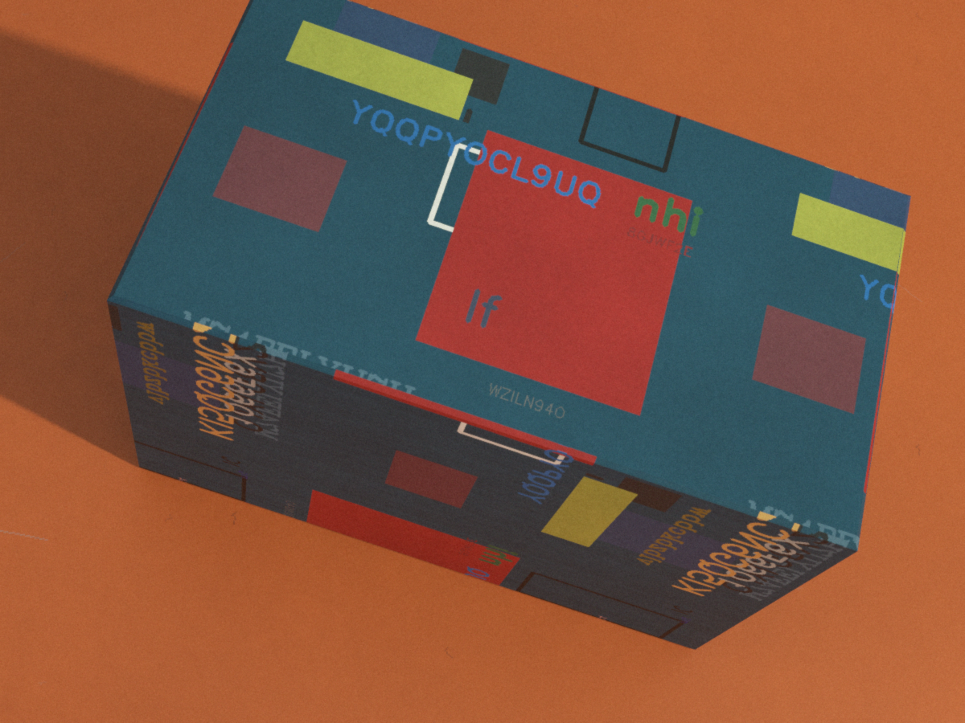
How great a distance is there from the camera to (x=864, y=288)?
21.1cm

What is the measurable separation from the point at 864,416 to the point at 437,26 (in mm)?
161

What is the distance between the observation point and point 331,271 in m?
0.194

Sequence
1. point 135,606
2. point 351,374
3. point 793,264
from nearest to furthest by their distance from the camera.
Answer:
point 351,374
point 793,264
point 135,606

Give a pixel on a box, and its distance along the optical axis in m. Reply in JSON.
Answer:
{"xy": [510, 323], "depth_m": 0.196}

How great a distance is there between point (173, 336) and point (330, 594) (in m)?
0.079

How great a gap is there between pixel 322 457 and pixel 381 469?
0.036 feet

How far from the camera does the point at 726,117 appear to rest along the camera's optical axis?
1.041ft

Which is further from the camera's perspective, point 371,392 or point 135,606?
point 135,606

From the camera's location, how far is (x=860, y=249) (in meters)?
0.214

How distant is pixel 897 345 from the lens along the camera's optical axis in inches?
11.76

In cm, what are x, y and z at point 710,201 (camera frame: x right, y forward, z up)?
(3.8, 21.2, 2.7)

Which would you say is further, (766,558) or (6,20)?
(6,20)

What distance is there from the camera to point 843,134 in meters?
0.322

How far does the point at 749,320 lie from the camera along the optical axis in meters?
0.204

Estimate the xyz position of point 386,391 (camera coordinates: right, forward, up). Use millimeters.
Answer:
(-14, 188, -4)

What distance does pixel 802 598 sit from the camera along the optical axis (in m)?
0.269

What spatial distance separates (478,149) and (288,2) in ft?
0.135
